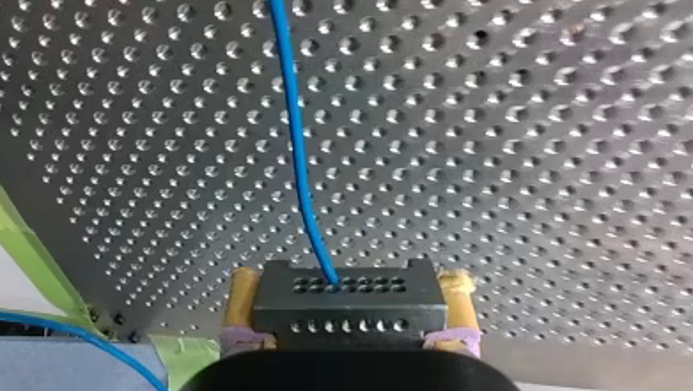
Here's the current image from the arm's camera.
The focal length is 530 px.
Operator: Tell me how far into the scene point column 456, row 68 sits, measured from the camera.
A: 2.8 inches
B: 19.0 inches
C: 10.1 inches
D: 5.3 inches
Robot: C
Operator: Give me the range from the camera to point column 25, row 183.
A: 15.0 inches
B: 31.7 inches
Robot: A
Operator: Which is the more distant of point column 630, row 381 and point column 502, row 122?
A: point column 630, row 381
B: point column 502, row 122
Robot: A
